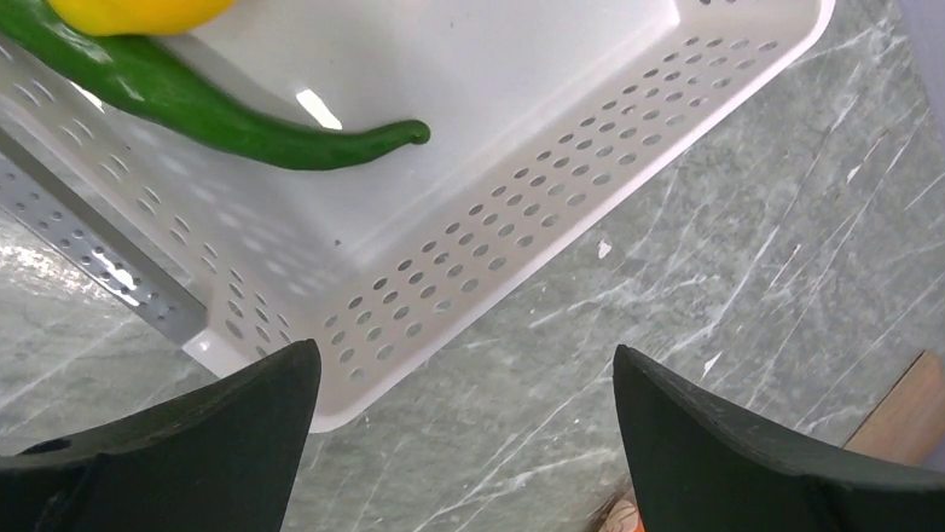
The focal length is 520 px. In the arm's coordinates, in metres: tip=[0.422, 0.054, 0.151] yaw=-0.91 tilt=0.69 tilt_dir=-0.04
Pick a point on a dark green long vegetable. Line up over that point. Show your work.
Dark green long vegetable: at (123, 67)
Spot straight below the gripper: (348, 238)
Gap right in the picture ≈ -0.076 m
Gap up in the picture ≈ 0.077 m
Picture right, in the arm's axes = (cos(yaw), sin(yaw)) = (cos(-0.91), sin(-0.91)) = (0.614, -0.790)
Picture up, in the arm's axes = (-sin(yaw), cos(yaw)) = (0.790, 0.614)
Move = gap right * picture right + gap up * picture up = -0.076 * (0.614, -0.790) + 0.077 * (0.790, 0.614) = (0.014, 0.107) m
Goal = tip + move = (0.422, 0.054) + (0.014, 0.107) = (0.436, 0.161) m
Distance to move = sqrt(0.014^2 + 0.107^2) = 0.108 m
Already lined up (within 0.02 m)? 0.108 >= 0.02, so no
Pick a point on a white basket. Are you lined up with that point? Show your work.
White basket: at (564, 91)
Spot straight below the gripper: (348, 238)
Gap right in the picture ≈ 0.121 m
Gap up in the picture ≈ 0.069 m
Picture right, in the arm's axes = (cos(yaw), sin(yaw)) = (cos(-0.91), sin(-0.91)) = (0.614, -0.790)
Picture up, in the arm's axes = (-sin(yaw), cos(yaw)) = (0.790, 0.614)
Move = gap right * picture right + gap up * picture up = 0.121 * (0.614, -0.790) + 0.069 * (0.790, 0.614) = (0.129, -0.053) m
Goal = tip + move = (0.422, 0.054) + (0.129, -0.053) = (0.551, 0.001) m
Distance to move = sqrt(0.129^2 + (-0.053)^2) = 0.139 m
Lined up (within 0.02 m)? 0.139 >= 0.02, so no
